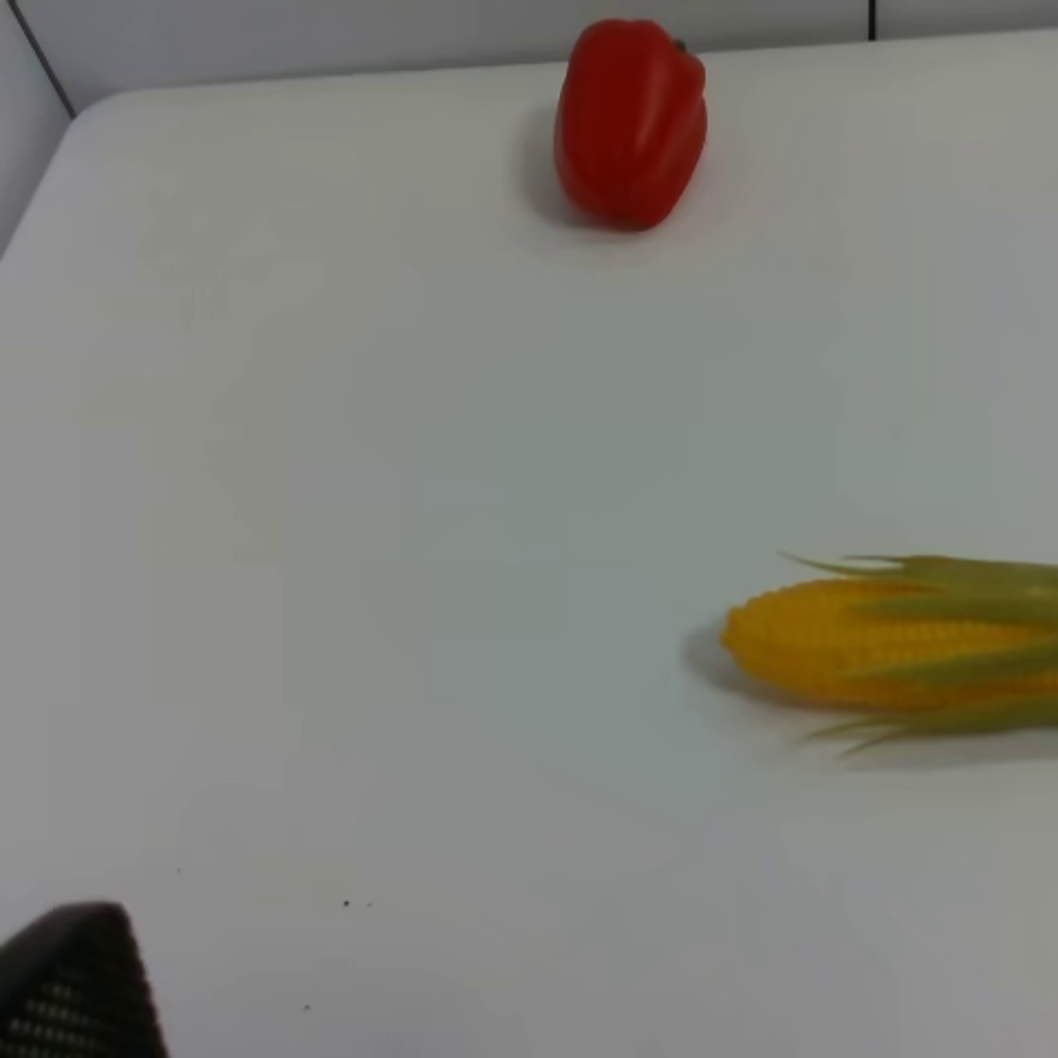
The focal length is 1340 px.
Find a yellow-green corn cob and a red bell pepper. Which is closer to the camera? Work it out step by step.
Yellow-green corn cob: at (929, 644), depth ≈ 32.5 cm
Red bell pepper: at (629, 133), depth ≈ 45.9 cm
Depths: 32.5 < 45.9
Closer to the camera: yellow-green corn cob
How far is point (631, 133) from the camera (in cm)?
45.9
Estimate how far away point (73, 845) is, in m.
0.338
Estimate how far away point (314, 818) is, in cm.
33.9
